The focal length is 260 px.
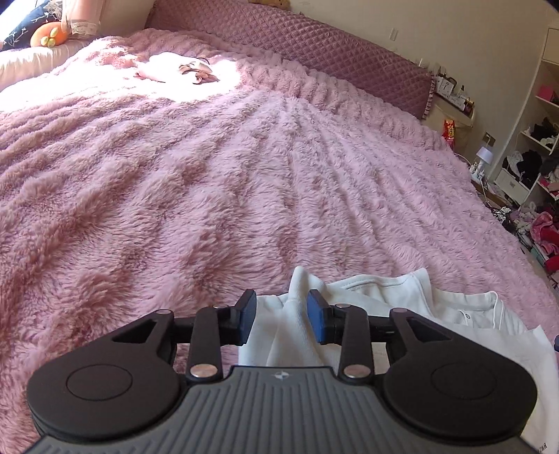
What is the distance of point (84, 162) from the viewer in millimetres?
254

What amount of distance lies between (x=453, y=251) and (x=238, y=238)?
0.362m

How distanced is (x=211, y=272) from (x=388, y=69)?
1789 millimetres

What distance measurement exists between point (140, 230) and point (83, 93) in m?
0.565

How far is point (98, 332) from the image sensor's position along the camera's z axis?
12.7 cm

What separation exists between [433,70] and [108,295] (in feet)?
7.619

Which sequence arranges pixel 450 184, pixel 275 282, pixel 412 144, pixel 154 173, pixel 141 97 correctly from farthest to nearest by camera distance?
pixel 412 144 > pixel 450 184 > pixel 141 97 > pixel 154 173 > pixel 275 282

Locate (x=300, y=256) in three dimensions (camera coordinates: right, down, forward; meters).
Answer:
(0.019, 0.022, 0.254)

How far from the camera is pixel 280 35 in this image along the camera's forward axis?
1.302 m

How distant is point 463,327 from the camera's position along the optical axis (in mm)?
231

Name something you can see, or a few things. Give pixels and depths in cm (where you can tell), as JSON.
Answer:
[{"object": "small white garment", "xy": [394, 304]}, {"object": "pink fluffy bedspread", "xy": [217, 182], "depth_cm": 31.2}, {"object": "quilted purple headboard", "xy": [297, 45], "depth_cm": 133.1}]

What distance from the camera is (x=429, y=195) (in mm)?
575

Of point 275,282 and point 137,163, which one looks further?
point 137,163

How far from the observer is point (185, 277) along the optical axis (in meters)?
0.181

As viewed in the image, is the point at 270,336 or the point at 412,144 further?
the point at 412,144

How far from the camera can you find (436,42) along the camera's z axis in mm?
1359

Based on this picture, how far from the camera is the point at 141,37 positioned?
36.05 inches

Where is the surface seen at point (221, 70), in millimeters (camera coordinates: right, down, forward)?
(-282, -784, 1053)
